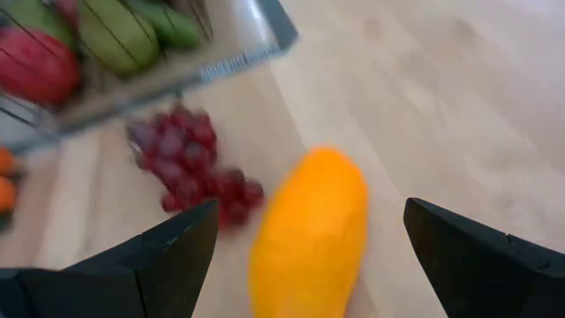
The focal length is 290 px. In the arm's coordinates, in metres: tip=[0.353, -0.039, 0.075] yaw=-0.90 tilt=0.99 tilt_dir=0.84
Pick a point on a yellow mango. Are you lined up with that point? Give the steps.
Yellow mango: pixel (308, 234)
Where the gripper would land, going straight down: (322, 237)
Offset right in the picture ~ -0.007 m
Offset up in the picture ~ 0.001 m
Picture right, in the arm's axes = (cos(yaw), sin(yaw)) = (cos(-0.90), sin(-0.90)) = (0.622, -0.783)
Picture up, in the arm's axes = (-sin(yaw), cos(yaw)) = (0.783, 0.622)
Move = offset right * picture right + offset up * picture up = -0.007 * (0.622, -0.783) + 0.001 * (0.783, 0.622) = (-0.004, 0.006) m
Goal = tip + move = (0.353, -0.039) + (-0.004, 0.006) = (0.349, -0.033) m
Length of the move = sqrt((-0.004)**2 + 0.006**2) = 0.007 m
Lined up (within 0.02 m)? 0.007 < 0.02, so yes
